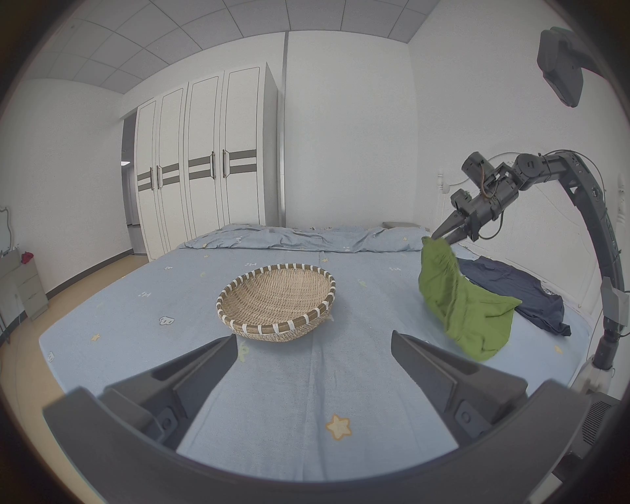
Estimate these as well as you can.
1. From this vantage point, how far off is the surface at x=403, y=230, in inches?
41.4 in
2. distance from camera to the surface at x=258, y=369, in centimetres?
25.0 cm
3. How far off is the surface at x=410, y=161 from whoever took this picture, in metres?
1.662 m
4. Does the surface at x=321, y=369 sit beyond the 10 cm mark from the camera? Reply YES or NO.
YES
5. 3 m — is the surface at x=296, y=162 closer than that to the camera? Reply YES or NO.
YES
